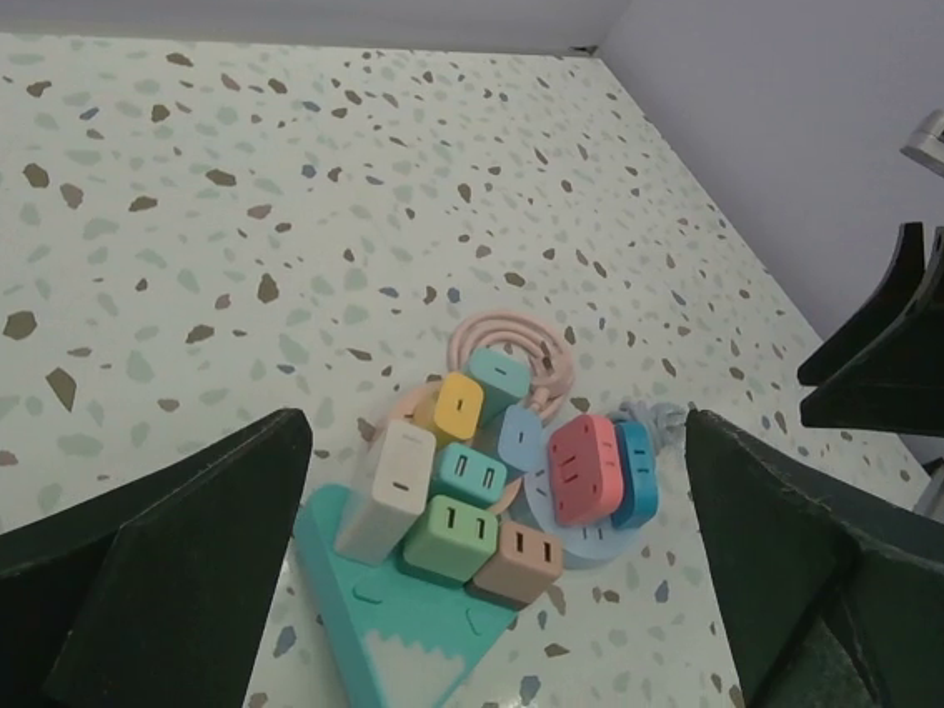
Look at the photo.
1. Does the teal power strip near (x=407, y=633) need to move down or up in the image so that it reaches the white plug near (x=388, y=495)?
up
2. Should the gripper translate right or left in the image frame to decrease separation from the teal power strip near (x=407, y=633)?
left
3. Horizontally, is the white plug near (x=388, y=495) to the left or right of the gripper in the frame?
left
